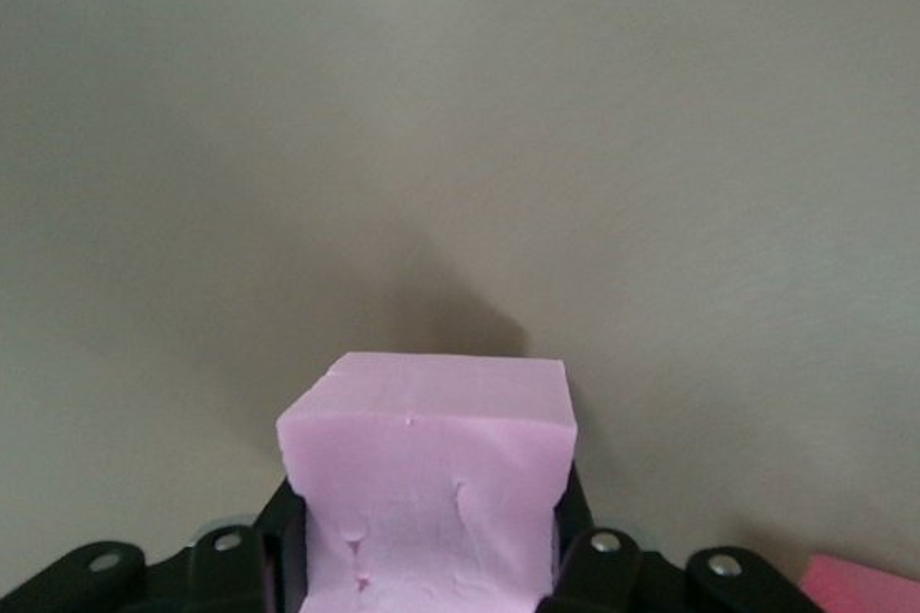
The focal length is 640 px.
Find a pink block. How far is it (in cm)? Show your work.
Location: (428, 461)
Edge pixels: (307, 504), (554, 504)
Size in pixels = 554 - 307 = 247 px
Real size ≈ 5.1 cm
Distance = focal length × real size / size in pixels = 640 × 5.1 / 247 = 13.2 cm
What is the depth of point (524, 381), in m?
0.154
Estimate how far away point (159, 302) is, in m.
0.207
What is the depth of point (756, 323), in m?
0.199
